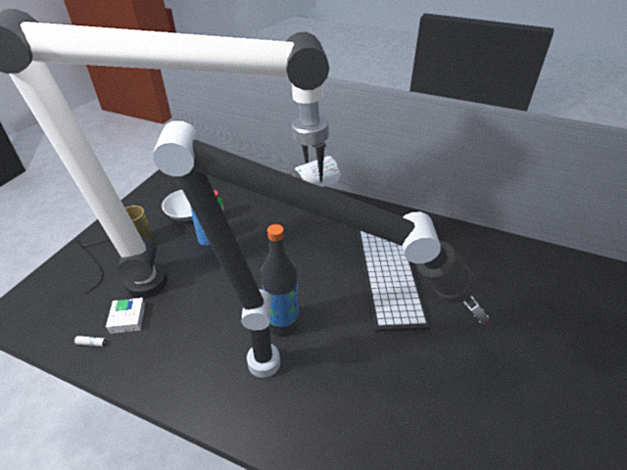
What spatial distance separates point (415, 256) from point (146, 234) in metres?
0.84

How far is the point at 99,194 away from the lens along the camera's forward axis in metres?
0.93

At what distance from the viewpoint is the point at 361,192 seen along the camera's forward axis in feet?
4.72

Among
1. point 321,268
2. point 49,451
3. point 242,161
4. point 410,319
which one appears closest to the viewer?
point 242,161

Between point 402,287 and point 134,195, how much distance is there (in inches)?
35.64

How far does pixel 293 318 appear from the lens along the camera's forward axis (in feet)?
3.32

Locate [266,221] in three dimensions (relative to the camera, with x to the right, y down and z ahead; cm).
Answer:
(-14.1, -4.0, 134.8)

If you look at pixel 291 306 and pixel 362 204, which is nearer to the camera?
pixel 362 204

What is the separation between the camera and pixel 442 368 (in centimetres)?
97.7

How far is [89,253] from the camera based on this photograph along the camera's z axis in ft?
4.08

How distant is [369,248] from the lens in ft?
4.06

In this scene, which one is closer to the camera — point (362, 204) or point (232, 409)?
point (362, 204)

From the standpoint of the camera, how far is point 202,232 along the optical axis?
1.23 meters

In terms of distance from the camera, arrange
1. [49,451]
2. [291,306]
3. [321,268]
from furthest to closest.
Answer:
[49,451]
[321,268]
[291,306]

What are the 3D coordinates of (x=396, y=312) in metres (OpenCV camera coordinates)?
(0.199, 0.187, 1.070)

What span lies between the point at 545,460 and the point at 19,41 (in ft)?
3.82

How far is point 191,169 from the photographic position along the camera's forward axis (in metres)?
0.62

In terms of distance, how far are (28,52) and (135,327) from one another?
60.8cm

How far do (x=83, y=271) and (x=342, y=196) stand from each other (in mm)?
875

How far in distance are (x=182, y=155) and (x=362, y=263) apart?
0.71 meters

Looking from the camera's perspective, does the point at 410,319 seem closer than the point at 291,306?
No

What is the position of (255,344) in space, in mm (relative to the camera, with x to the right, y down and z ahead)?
(-118, 222, 904)

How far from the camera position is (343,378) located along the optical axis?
96.0 centimetres
